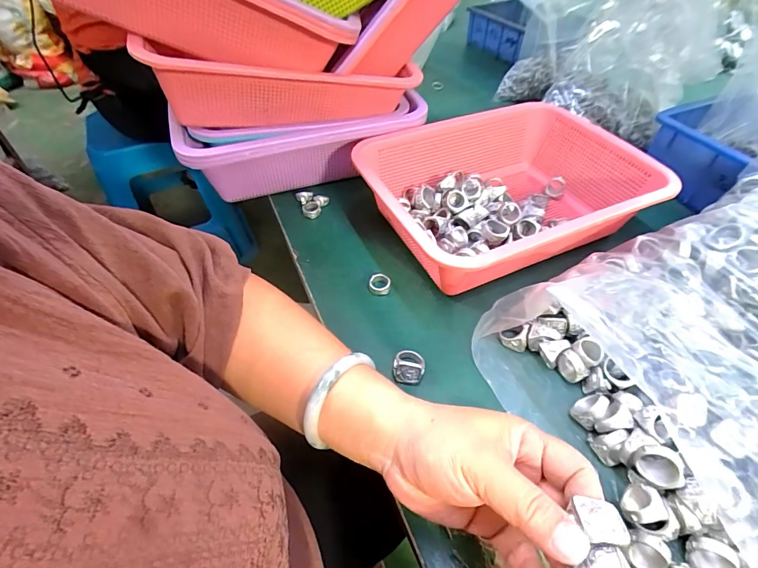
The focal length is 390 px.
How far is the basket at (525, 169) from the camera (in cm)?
44.7
